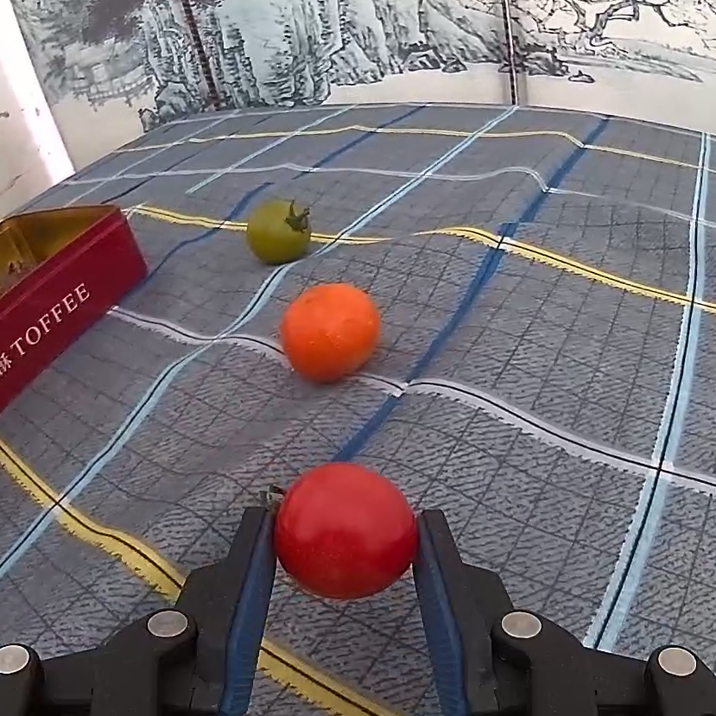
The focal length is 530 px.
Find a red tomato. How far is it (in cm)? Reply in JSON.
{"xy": [344, 529], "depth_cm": 10.4}
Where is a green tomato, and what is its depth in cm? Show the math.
Pixel: (279, 231)
Edges: (244, 232), (312, 232)
Size in pixels = 312 - 244 = 68 px
Actual size ≈ 3.9 cm
Depth = focal length · actual size / size in pixels = 530 · 3.9 / 68 = 30.4 cm
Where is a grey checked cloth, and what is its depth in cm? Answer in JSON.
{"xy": [642, 361], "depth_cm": 19.4}
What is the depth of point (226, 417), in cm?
21.4
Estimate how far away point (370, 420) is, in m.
0.20
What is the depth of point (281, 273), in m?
0.29
